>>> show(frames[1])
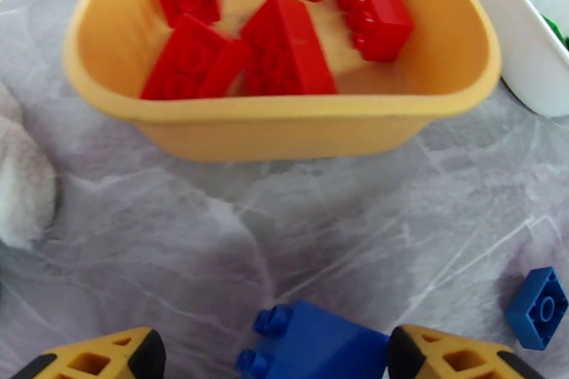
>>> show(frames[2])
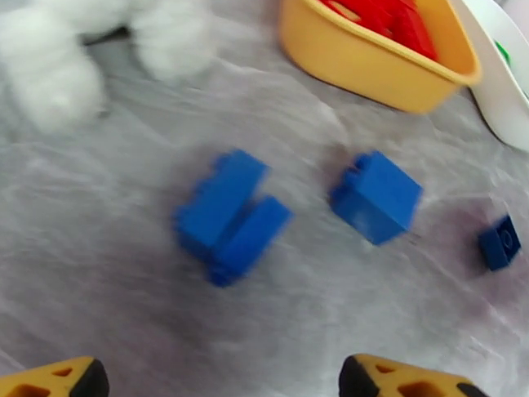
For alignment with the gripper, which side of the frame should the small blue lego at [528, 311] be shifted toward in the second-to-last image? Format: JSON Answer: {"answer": "left"}
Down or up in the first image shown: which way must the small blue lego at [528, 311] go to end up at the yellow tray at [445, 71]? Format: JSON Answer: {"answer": "up"}
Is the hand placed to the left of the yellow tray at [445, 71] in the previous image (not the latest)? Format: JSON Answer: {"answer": true}
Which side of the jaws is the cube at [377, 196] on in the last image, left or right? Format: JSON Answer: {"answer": "right"}
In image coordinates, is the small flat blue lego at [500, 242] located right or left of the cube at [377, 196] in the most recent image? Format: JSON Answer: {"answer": "right"}
